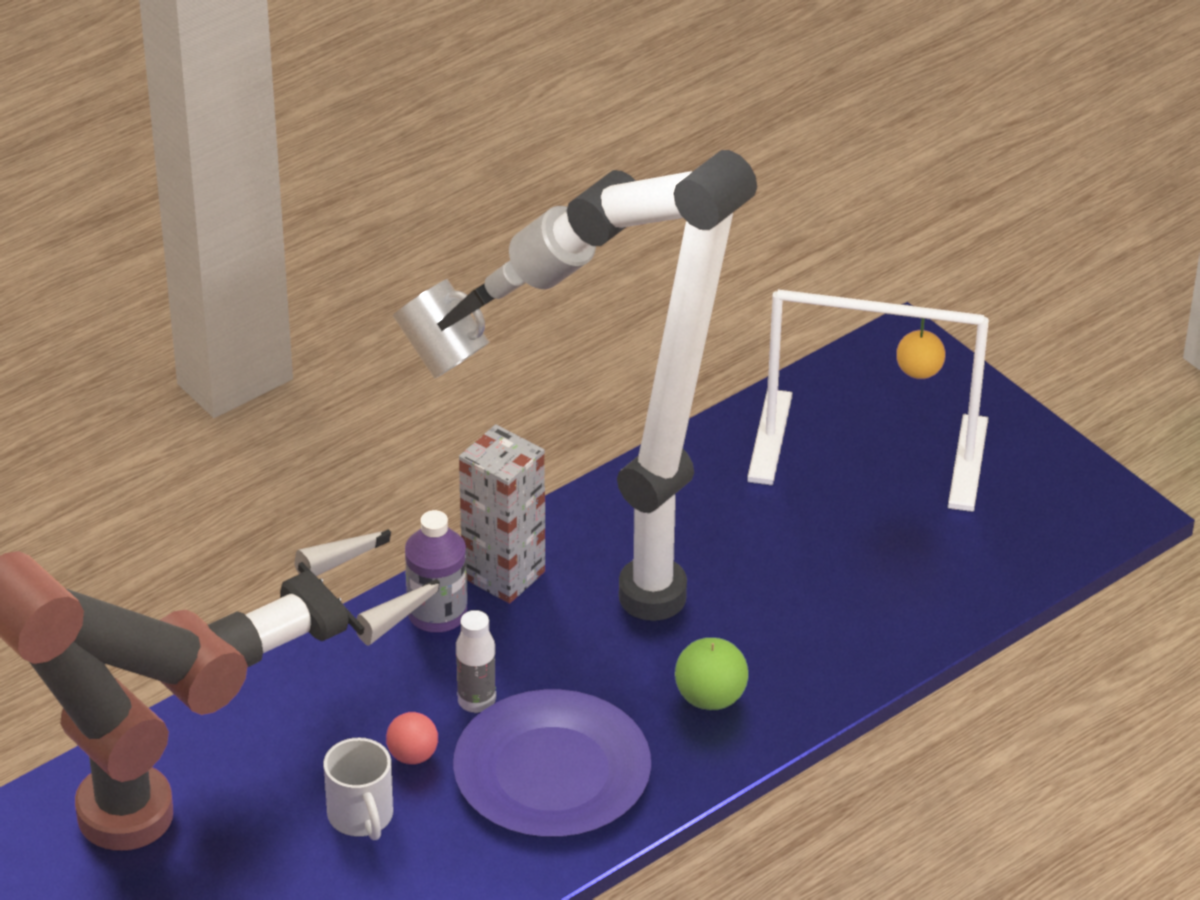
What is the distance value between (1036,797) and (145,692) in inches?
48.89

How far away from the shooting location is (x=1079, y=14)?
6.14 m

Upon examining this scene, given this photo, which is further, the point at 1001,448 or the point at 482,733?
the point at 1001,448

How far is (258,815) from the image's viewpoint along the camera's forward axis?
3854 millimetres

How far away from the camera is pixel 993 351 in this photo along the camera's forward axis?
5.48m

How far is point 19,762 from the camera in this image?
4839mm

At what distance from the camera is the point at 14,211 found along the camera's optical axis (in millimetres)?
5720

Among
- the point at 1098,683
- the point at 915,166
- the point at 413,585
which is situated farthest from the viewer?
the point at 915,166

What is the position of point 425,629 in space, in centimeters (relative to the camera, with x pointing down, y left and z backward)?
(20.6, 20.0, -406.2)

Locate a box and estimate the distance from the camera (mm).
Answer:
(503,512), 4002 mm

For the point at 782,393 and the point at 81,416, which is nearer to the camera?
the point at 782,393

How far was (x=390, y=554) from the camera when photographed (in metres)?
5.14

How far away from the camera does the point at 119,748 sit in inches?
146.02

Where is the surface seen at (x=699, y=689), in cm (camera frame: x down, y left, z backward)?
(26.6, -11.1, -393.0)

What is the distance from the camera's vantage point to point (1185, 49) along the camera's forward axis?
6.07 meters

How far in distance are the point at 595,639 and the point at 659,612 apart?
8.0 cm

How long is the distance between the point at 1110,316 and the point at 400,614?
1977 mm

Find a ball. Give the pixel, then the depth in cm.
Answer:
[920,354], 414.3 cm

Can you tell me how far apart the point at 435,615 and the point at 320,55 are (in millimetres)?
2192
